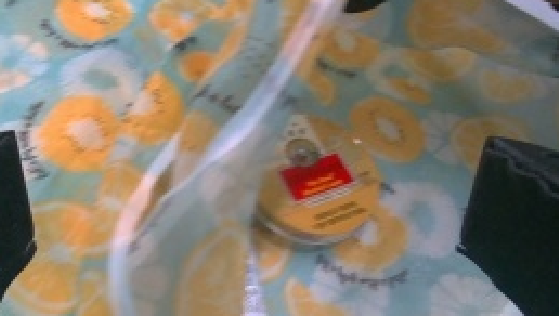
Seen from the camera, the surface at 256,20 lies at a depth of 6.7 inches.
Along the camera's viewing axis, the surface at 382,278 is 9.6 inches out.
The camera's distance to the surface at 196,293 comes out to 6.1 inches.
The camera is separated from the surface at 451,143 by 12.1 inches.
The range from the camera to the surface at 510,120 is 12.5 inches.
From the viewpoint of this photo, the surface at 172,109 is 9.2 inches away.
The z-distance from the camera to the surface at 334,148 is 9.9 inches.
